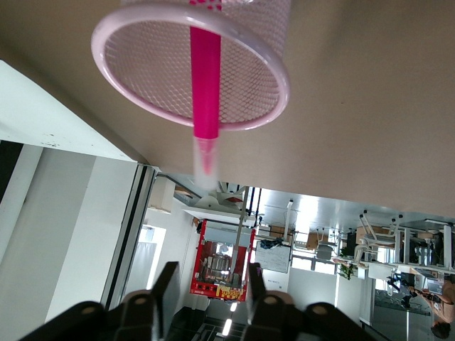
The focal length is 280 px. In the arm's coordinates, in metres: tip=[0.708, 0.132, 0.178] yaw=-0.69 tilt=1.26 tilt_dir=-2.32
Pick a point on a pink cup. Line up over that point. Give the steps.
Pink cup: at (242, 118)
Going straight down, the gripper lands at: (260, 24)
Gap right in the picture: about 0.001 m
Gap up in the picture: about 0.021 m (measured parallel to the ground, though from here the point appears below the landing spot)
Picture right, in the arm's axes = (cos(yaw), sin(yaw)) = (cos(-0.69), sin(-0.69)) = (0.771, -0.637)
Picture up, in the arm's axes = (-sin(yaw), cos(yaw)) = (0.637, 0.771)
Move = gap right * picture right + gap up * picture up = 0.001 * (0.771, -0.637) + 0.021 * (0.637, 0.771) = (0.014, 0.016) m
Target = tip + move = (0.708, 0.132) + (0.014, 0.016) = (0.722, 0.148) m
Length of the move = sqrt(0.014^2 + 0.016^2) = 0.021 m
Lined up already (within 0.02 m)? 0.021 >= 0.02, so no
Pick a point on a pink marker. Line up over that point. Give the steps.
Pink marker: at (205, 79)
Going straight down, the gripper lands at: (260, 24)
Gap right in the picture: about -0.019 m
Gap up in the picture: about 0.059 m (measured parallel to the ground, though from here the point appears below the landing spot)
Picture right, in the arm's axes = (cos(yaw), sin(yaw)) = (cos(-0.69), sin(-0.69)) = (0.771, -0.637)
Picture up, in the arm's axes = (-sin(yaw), cos(yaw)) = (0.637, 0.771)
Move = gap right * picture right + gap up * picture up = -0.019 * (0.771, -0.637) + 0.059 * (0.637, 0.771) = (0.023, 0.058) m
Target = tip + move = (0.708, 0.132) + (0.023, 0.058) = (0.731, 0.190) m
Length of the move = sqrt(0.023^2 + 0.058^2) = 0.062 m
Lined up already (within 0.02 m)? 0.062 >= 0.02, so no
